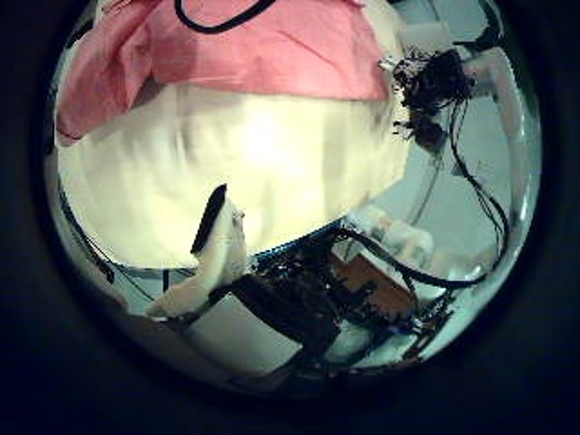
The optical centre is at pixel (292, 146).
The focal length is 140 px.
**How far is pixel (287, 96) from me, looking through this camera (inches)?**
8.0 in.

**Would you say pixel (385, 125) or pixel (205, 151) is farther from the camera?**
Pixel (385, 125).

**Pixel (287, 96) is how far from pixel (385, 125) (inches)?**
13.1 in.

**Can you measure pixel (205, 151) to pixel (383, 198) (inches)?**
56.4 in.

**From this vantage point, how far off is pixel (332, 220) (inches)?**
13.8 in.

**Hey, which is nearer the camera, pixel (379, 176) or pixel (296, 62)?**
Pixel (296, 62).

**At what distance from the camera does pixel (383, 198) appear (inches)?**
43.2 in.

